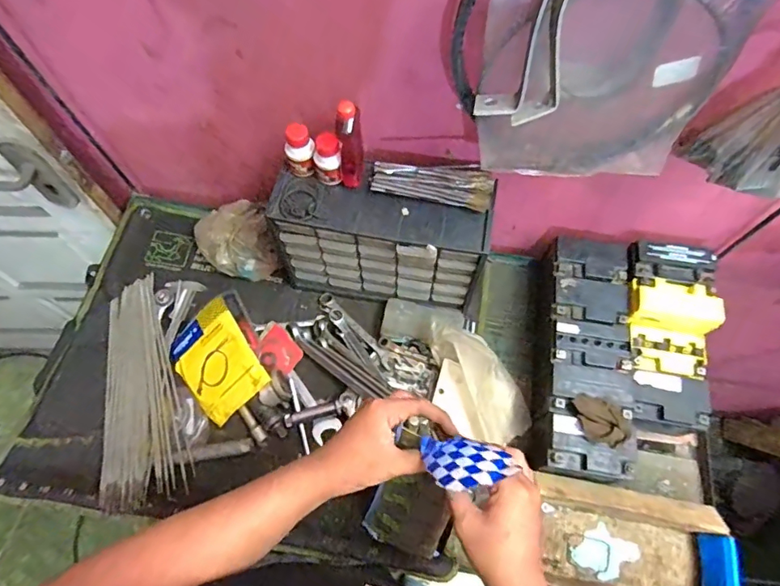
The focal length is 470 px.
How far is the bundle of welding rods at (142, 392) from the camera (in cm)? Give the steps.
Edges: (151, 273), (138, 507)
True size ≈ 35.7 cm
Apparent size = √((151 - 138)² + (507 - 273)²) = 234 px
Distance from the camera = focal length × true size / apparent size = 470 × 35.7 / 234 = 71.7 cm
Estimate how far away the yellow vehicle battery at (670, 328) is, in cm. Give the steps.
Edges: (676, 283), (676, 376)
True size ≈ 13.5 cm
Apparent size = 376 - 283 = 93 px
Distance from the camera = focal length × true size / apparent size = 470 × 13.5 / 93 = 68.2 cm
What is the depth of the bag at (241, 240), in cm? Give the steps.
Edges: (194, 239), (273, 239)
True size ≈ 13.1 cm
Apparent size = 273 - 194 = 79 px
Distance from the camera = focal length × true size / apparent size = 470 × 13.1 / 79 = 77.9 cm
